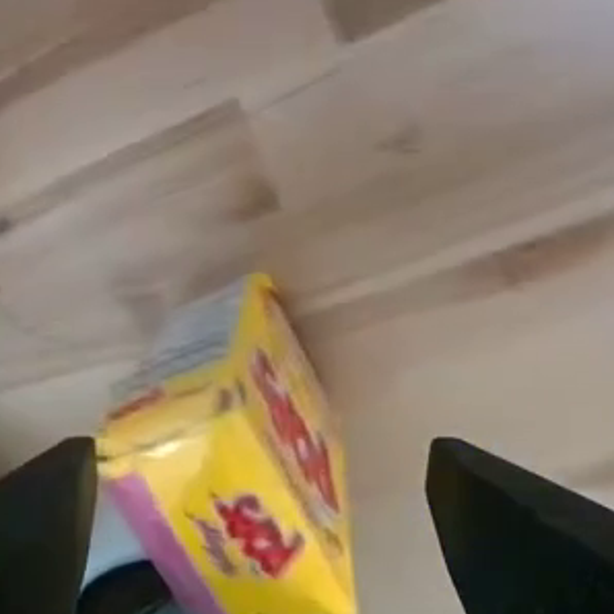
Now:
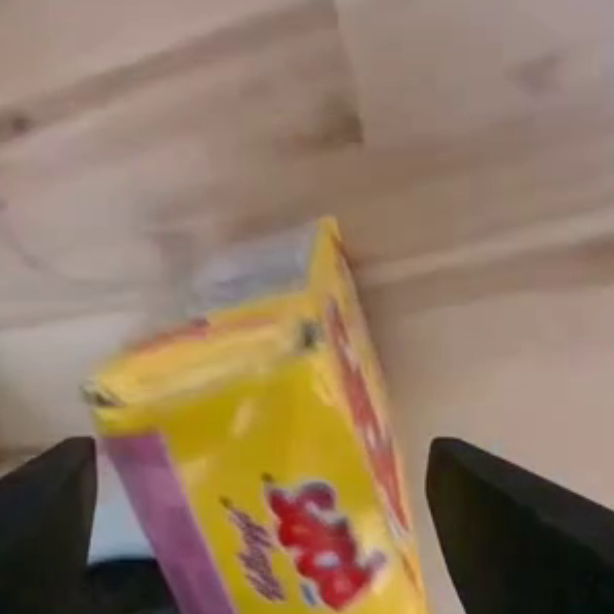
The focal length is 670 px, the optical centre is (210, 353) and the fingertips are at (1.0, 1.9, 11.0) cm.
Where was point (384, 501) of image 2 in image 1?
[314, 496]
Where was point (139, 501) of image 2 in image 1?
[133, 522]
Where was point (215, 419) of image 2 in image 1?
[174, 460]
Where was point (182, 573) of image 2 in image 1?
[168, 566]
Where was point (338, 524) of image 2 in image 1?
[266, 520]
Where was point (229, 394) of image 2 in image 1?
[181, 443]
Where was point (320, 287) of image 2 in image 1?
[246, 343]
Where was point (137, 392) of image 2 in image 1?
[119, 448]
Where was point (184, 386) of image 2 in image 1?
[150, 440]
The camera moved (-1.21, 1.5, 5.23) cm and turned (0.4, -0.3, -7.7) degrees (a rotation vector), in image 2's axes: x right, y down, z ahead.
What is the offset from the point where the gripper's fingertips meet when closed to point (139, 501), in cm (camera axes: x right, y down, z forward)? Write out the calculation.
Same point in image 1: (133, 522)
Lens distortion: small
With the camera's turn undone = (133, 522) rotated by (-0.4, 0.3, 7.7) degrees = (114, 515)
Parallax in x = 114 - 139 = -25 px
Pixels from centre = 114 - 210 = -96 px
Depth = (focal length * move right - pixels from centre * move ahead) / parallax = (670 * (-1.21) - (-96) * 5.23) / (-25) = (-810.7 - (-502.08)) / (-25) = -308.62 / (-25) = 12.3 cm
Right of the camera = (x - centre x) * depth / focal length = (139 - 210) * 12.3 / 670 = -1.3 cm
Down from the camera = (y - centre y) * depth / focal length = (501 - 353) * 12.3 / 670 = 2.7 cm
From the fingertips = (right, down, depth) - fingertips = (-1.3, 2.7, 12.3) - (1.0, 1.9, 11.0) = (-2.3, 0.8, 1.3) cm
Between the fingers? maybe
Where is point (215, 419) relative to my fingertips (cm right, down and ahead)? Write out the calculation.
Same point in image 1: (174, 460)
Lens distortion: small
With the camera's turn undone = (174, 460) rotated by (-0.4, 0.3, 7.7) degrees = (163, 459)
Parallax in x = 163 - 215 = -52 px
Pixels from centre = 163 - 210 = -47 px
Depth = (focal length * move right - pixels from centre * move ahead) / parallax = (670 * (-1.21) - (-47) * 5.23) / (-52) = (-810.7 - (-245.81)) / (-52) = -564.89 / (-52) = 10.9 cm
Right of the camera = (x - centre x) * depth / focal length = (215 - 210) * 10.9 / 670 = 0.1 cm
Down from the camera = (y - centre y) * depth / focal length = (419 - 353) * 10.9 / 670 = 1.1 cm
From the fingertips = (right, down, depth) - fingertips = (0.1, 1.1, 10.9) - (1.0, 1.9, 11.0) = (-0.9, -0.8, -0.1) cm
Between the fingers? yes
